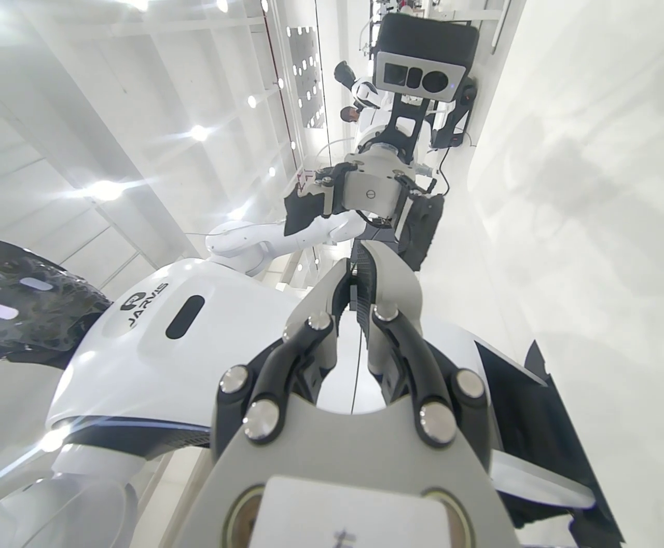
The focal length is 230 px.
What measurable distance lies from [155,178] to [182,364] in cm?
487.4

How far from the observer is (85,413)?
0.28 metres

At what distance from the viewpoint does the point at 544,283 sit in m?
0.28

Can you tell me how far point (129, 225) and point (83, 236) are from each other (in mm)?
555

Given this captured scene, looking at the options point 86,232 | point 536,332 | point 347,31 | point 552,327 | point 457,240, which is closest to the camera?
point 552,327

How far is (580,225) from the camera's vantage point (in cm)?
23.4

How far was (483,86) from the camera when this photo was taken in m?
2.14

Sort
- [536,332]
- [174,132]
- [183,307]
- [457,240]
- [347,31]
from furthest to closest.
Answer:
[347,31]
[174,132]
[457,240]
[183,307]
[536,332]

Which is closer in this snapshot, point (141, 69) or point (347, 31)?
point (141, 69)

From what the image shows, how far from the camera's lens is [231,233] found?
0.55 metres

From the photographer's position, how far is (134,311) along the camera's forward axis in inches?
12.93

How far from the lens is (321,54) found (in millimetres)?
5494

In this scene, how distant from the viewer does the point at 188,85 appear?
13.305 feet

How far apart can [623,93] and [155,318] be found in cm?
57.9

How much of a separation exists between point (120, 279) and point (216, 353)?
15.938ft

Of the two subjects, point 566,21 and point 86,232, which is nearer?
point 566,21

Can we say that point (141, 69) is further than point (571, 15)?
Yes

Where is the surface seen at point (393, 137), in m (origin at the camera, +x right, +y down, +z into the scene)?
(0.044, -0.124, 0.240)

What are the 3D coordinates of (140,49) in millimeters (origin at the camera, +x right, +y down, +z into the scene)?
(-3166, -3101, 3448)

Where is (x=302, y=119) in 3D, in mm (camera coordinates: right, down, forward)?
(-1370, -3822, 6406)

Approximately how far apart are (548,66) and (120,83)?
5191mm

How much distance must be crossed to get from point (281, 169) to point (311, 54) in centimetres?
276.6

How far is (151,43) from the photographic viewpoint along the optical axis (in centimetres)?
354.8
